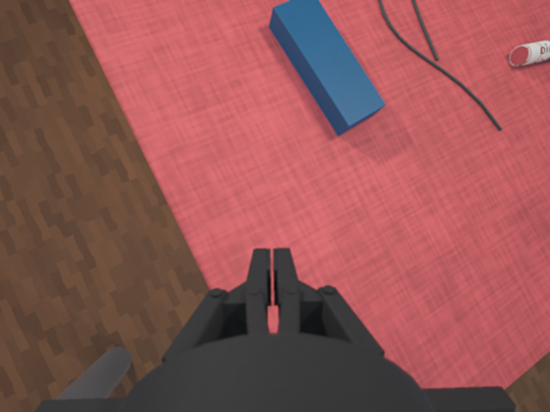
(1) Tell which is farther away: the battery at (530, 53) or the block at (325, 63).
Solution: battery
(2) Checking: how far is the surface at (486, 268) from my camera right now in m? Just the number.
Solution: 0.278
(3) Is the surface at (133, 165) nearer than 2 meters to the camera or not? (yes/no)
Solution: yes
(4) Depth check: which is nearer the camera, the surface at (419, 46) or the surface at (151, 78)?
Solution: surface at (151, 78)
(5) Give me the range from the camera to the surface at (60, 203). Use m. Just the number.
Solution: 0.921
(6) For this image, determine the depth of the surface at (123, 47). Use m. Just the number.
Solution: 0.240
